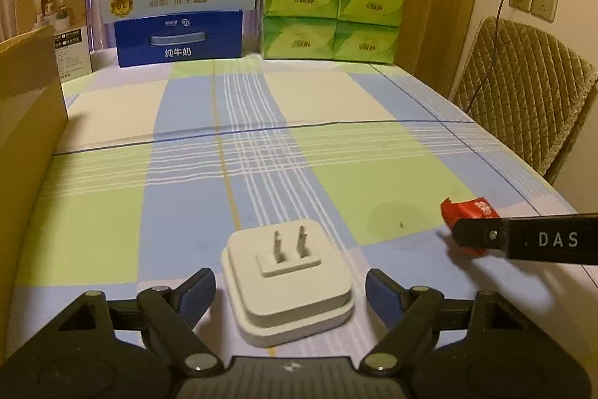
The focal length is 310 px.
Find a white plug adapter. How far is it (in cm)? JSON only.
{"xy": [288, 284], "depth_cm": 13.7}
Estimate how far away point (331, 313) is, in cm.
14.1
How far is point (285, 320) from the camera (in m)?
0.133
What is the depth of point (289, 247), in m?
0.149
